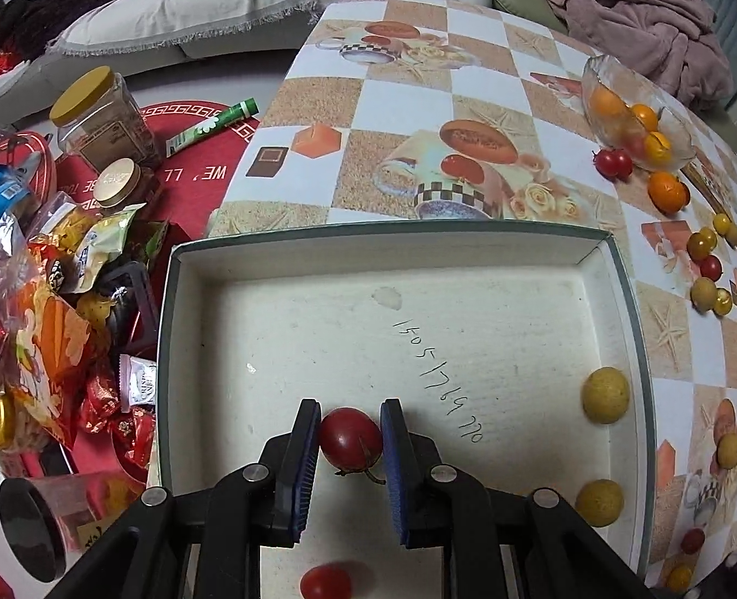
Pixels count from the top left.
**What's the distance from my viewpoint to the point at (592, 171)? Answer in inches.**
7.8 in

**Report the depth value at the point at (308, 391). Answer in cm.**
13.7 cm

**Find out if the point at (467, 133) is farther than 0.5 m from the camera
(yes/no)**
No

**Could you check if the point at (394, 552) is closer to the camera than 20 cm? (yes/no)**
Yes

